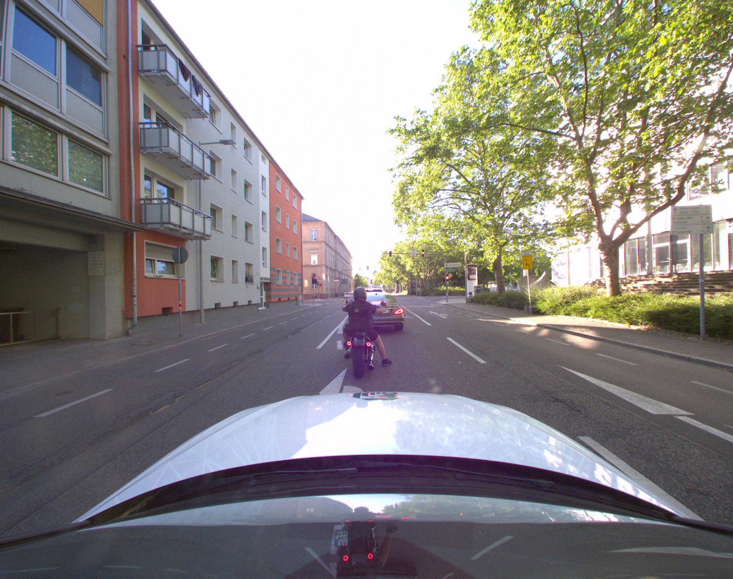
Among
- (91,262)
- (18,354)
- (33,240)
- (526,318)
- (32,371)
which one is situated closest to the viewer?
(32,371)

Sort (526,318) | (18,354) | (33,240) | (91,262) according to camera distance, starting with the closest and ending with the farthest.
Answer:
(18,354)
(33,240)
(91,262)
(526,318)

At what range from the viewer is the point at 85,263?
29.8 ft

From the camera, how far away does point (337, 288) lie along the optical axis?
61.1 meters

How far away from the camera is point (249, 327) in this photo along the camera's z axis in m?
12.5

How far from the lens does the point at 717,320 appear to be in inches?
280

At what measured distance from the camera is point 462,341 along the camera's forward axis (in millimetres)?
7961

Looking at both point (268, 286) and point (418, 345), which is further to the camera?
point (268, 286)

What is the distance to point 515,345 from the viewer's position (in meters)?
7.41

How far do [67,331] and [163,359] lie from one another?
5.46 metres

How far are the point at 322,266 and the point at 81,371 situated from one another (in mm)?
43227

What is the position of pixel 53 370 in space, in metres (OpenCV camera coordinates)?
(-6.78, 1.73, 5.85)

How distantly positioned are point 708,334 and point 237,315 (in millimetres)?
19963

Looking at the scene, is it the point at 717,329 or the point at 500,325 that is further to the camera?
the point at 500,325

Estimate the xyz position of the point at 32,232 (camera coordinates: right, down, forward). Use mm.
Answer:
(-9182, -1487, 7431)

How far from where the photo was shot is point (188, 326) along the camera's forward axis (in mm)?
12177

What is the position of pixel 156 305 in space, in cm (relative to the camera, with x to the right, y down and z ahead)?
(-836, 68, 1068)

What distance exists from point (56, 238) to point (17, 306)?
346cm

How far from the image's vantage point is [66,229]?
25.8ft

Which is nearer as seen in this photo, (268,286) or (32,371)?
(32,371)

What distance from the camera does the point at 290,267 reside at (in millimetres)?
27490

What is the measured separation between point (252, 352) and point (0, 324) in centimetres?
837

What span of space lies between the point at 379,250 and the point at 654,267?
58122 millimetres
